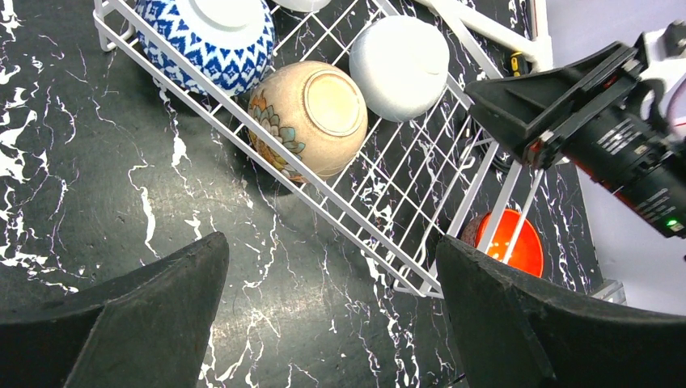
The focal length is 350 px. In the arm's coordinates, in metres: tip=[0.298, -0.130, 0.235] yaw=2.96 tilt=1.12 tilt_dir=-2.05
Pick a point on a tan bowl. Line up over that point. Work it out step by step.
Tan bowl: pixel (308, 108)
Where the gripper would land: (216, 246)
Gap right in the image ≈ 0.042 m
Gap up in the image ≈ 0.108 m
Image right, in the arm's axes = (cos(yaw), sin(yaw)) = (cos(2.96), sin(2.96)) = (-0.984, 0.181)
Image up, in the arm's axes = (-sin(yaw), cos(yaw)) = (-0.181, -0.984)
Move = gap right × image right + gap up × image up = 0.042 × (-0.984, 0.181) + 0.108 × (-0.181, -0.984) = (-0.061, -0.099) m
New position = tip + move = (0.298, -0.130) + (-0.061, -0.099) = (0.237, -0.229) m
Length of the move = √((-0.061)² + (-0.099)²) = 0.116 m
Lined up to begin with (within 0.02 m)? 0.116 ≥ 0.02, so no
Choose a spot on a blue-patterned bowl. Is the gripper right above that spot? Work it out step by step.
Blue-patterned bowl: pixel (218, 30)
Where the gripper would land: (216, 246)
Gap right in the image ≈ -0.030 m
Gap up in the image ≈ 0.161 m
Image right, in the arm's axes = (cos(yaw), sin(yaw)) = (cos(2.96), sin(2.96)) = (-0.984, 0.181)
Image up, in the arm's axes = (-sin(yaw), cos(yaw)) = (-0.181, -0.984)
Move = gap right × image right + gap up × image up = -0.030 × (-0.984, 0.181) + 0.161 × (-0.181, -0.984) = (0.000, -0.164) m
New position = tip + move = (0.298, -0.130) + (0.000, -0.164) = (0.298, -0.294) m
Length of the move = √(0.000² + (-0.164)²) = 0.164 m
Lined up (within 0.02 m)? 0.164 ≥ 0.02, so no
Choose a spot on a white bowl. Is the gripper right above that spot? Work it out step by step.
White bowl: pixel (399, 52)
Where the gripper would land: (216, 246)
Gap right in the image ≈ 0.144 m
Gap up in the image ≈ 0.193 m
Image right, in the arm's axes = (cos(yaw), sin(yaw)) = (cos(2.96), sin(2.96)) = (-0.984, 0.181)
Image up, in the arm's axes = (-sin(yaw), cos(yaw)) = (-0.181, -0.984)
Move = gap right × image right + gap up × image up = 0.144 × (-0.984, 0.181) + 0.193 × (-0.181, -0.984) = (-0.177, -0.164) m
New position = tip + move = (0.298, -0.130) + (-0.177, -0.164) = (0.121, -0.294) m
Length of the move = √((-0.177)² + (-0.164)²) = 0.241 m
Lined up (within 0.02 m)? 0.241 ≥ 0.02, so no
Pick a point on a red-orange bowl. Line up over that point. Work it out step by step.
Red-orange bowl: pixel (527, 252)
Where the gripper would land: (216, 246)
Gap right in the image ≈ 0.397 m
Gap up in the image ≈ -0.005 m
Image right, in the arm's axes = (cos(yaw), sin(yaw)) = (cos(2.96), sin(2.96)) = (-0.984, 0.181)
Image up, in the arm's axes = (-sin(yaw), cos(yaw)) = (-0.181, -0.984)
Move = gap right × image right + gap up × image up = 0.397 × (-0.984, 0.181) + (-0.005) × (-0.181, -0.984) = (-0.390, 0.077) m
New position = tip + move = (0.298, -0.130) + (-0.390, 0.077) = (-0.092, -0.053) m
Length of the move = √((-0.390)² + 0.077²) = 0.398 m
Lined up to begin with (within 0.02 m)? 0.398 ≥ 0.02, so no
